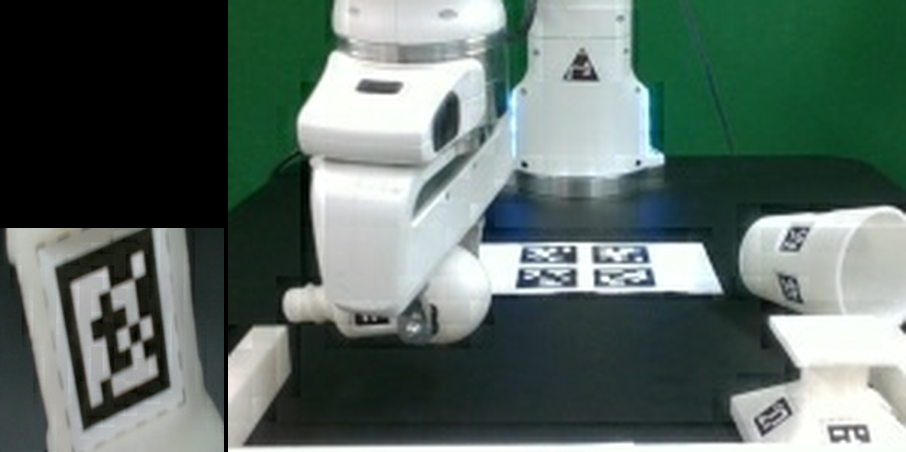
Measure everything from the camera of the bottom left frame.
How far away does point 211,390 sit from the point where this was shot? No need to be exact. Approx. 13 cm
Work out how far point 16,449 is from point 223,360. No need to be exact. Approx. 12 cm
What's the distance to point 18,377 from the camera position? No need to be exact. Approx. 12 cm
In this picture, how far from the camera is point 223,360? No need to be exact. Approx. 13 cm
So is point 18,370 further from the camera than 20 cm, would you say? Nope
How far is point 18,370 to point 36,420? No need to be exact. Approx. 2 cm
